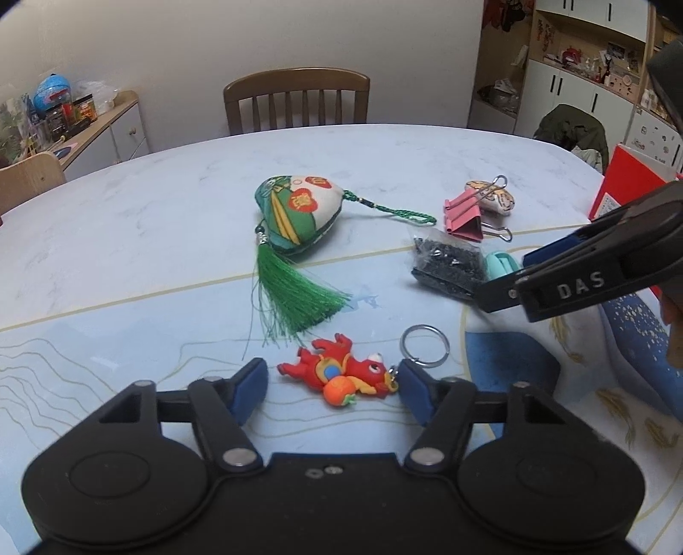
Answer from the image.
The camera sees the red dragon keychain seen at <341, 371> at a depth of 154mm.
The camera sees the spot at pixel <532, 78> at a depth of 1676mm.
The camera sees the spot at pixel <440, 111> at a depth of 1110mm.
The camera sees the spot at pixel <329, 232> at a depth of 251mm.
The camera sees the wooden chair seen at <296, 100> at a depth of 884mm.
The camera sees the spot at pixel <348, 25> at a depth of 785mm.
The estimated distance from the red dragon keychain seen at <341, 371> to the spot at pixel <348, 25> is 1121mm.
